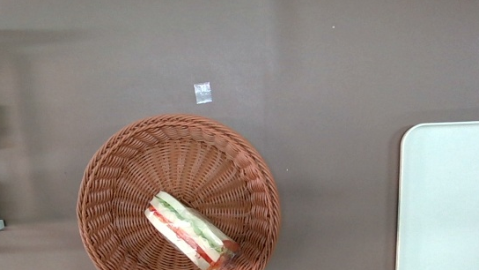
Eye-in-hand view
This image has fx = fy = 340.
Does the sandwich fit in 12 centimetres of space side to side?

yep

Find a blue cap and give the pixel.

blue cap not found

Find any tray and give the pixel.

<445, 208>

